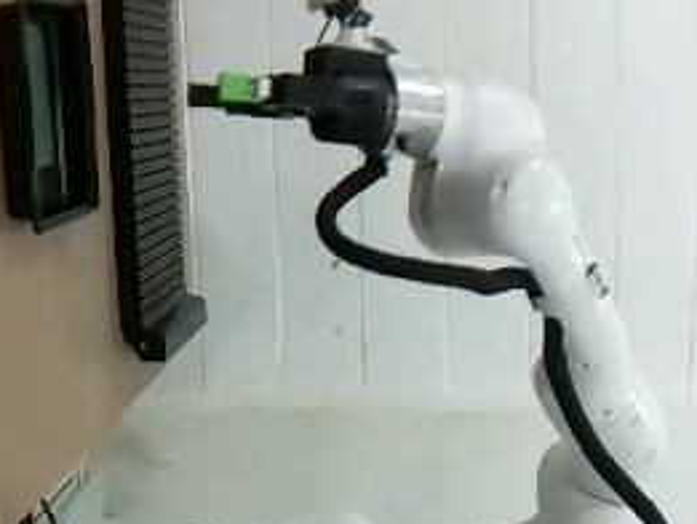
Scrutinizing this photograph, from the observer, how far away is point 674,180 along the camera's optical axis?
205.6 centimetres

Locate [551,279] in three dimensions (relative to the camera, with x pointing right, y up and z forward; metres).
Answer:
(0.180, -0.013, 0.848)

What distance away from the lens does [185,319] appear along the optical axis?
1.056 metres

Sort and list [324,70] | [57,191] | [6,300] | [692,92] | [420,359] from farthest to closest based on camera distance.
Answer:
[420,359]
[692,92]
[324,70]
[57,191]
[6,300]

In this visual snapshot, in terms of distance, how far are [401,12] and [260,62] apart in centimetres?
33.8

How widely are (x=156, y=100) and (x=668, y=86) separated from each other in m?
1.371

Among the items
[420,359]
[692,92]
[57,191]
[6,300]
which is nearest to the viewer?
[6,300]

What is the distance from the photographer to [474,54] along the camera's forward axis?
209.4cm

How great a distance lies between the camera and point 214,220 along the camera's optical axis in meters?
2.217

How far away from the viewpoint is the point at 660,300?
2091 millimetres

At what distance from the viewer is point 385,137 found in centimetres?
87.2

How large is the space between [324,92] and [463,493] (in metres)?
1.506

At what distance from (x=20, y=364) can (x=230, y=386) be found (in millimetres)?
1543

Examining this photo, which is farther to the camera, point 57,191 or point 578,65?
point 578,65

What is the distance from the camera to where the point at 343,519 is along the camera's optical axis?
3.819 feet

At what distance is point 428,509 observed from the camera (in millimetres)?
2187

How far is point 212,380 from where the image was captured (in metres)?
2.264

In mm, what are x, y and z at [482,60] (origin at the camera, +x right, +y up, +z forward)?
(299, 445, 2095)

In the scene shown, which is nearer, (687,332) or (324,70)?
(324,70)

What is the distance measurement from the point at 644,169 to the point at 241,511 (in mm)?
1229

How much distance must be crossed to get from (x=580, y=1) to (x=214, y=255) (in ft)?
3.318

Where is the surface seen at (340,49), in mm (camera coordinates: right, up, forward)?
(-4, 192, 864)

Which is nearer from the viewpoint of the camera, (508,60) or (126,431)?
(508,60)
